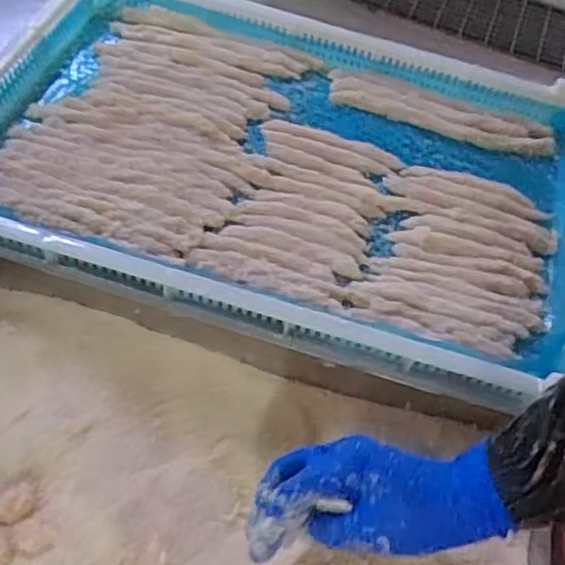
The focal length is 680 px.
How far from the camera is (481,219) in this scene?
0.63m

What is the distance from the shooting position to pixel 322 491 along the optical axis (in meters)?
0.43

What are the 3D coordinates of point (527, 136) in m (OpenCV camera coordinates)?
(0.265, -0.158, 0.717)

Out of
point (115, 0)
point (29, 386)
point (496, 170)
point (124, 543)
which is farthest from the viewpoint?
point (115, 0)

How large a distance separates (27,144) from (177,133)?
137mm

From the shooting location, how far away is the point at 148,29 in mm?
747

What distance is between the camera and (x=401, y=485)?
42.0 centimetres

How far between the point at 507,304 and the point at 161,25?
481 mm

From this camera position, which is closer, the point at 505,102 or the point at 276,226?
the point at 276,226

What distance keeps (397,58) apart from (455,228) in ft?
0.75

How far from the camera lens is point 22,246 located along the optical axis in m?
0.55

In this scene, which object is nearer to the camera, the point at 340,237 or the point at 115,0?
the point at 340,237

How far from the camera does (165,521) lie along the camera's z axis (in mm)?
488

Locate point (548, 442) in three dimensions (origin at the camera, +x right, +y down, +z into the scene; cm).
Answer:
(15.7, 9.4, 39.8)

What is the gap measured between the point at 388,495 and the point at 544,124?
19.17 inches

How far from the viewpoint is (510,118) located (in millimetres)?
726

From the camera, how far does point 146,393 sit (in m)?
0.55

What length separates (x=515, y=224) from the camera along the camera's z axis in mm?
634

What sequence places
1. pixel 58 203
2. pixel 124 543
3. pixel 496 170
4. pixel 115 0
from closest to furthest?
pixel 124 543
pixel 58 203
pixel 496 170
pixel 115 0

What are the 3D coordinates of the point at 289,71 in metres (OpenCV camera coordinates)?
(0.007, -0.233, 0.741)

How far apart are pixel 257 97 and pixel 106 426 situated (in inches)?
14.50

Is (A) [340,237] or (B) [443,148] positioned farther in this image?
(B) [443,148]

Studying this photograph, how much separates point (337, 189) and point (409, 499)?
0.31m
